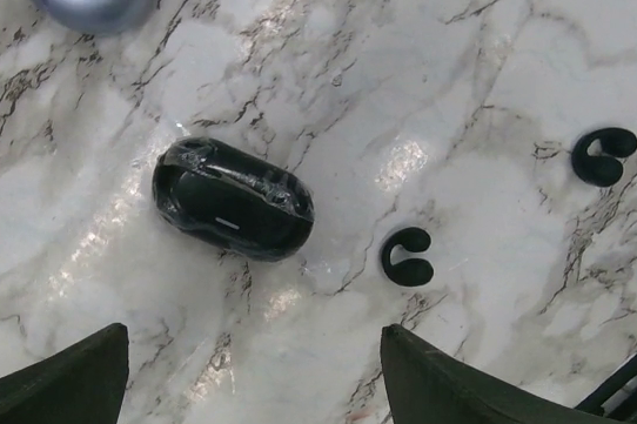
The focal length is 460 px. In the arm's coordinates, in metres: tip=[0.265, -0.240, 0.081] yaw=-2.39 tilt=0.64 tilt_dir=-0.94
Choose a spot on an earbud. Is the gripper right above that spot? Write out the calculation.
Earbud: pixel (602, 172)
Where the gripper would land: (248, 285)
Offset right in the picture ~ 0.158 m
Offset up in the picture ~ 0.051 m
Picture right, in the arm's axes = (cos(yaw), sin(yaw)) = (cos(-2.39), sin(-2.39)) = (-0.731, -0.683)
Picture up, in the arm's axes = (-sin(yaw), cos(yaw)) = (0.683, -0.731)
Move = offset right * picture right + offset up * picture up = 0.158 * (-0.731, -0.683) + 0.051 * (0.683, -0.731) = (-0.081, -0.145) m
New position = tip + move = (0.265, -0.240) + (-0.081, -0.145) = (0.184, -0.385) m
Length of the move = sqrt((-0.081)**2 + (-0.145)**2) = 0.166 m
Lined up (within 0.02 m)? 0.166 >= 0.02, so no
